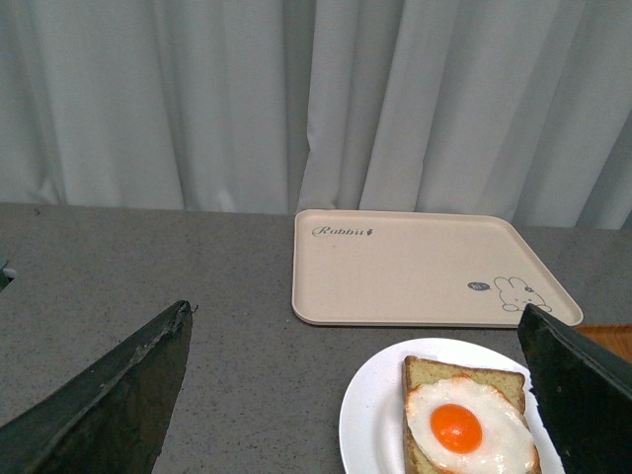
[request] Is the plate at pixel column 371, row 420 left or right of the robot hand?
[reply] right
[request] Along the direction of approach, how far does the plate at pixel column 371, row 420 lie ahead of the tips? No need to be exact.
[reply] 6 inches
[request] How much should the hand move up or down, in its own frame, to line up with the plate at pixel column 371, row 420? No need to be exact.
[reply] down 10 inches
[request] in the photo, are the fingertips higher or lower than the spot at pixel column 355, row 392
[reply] higher
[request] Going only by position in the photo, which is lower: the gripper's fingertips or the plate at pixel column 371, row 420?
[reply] the plate at pixel column 371, row 420
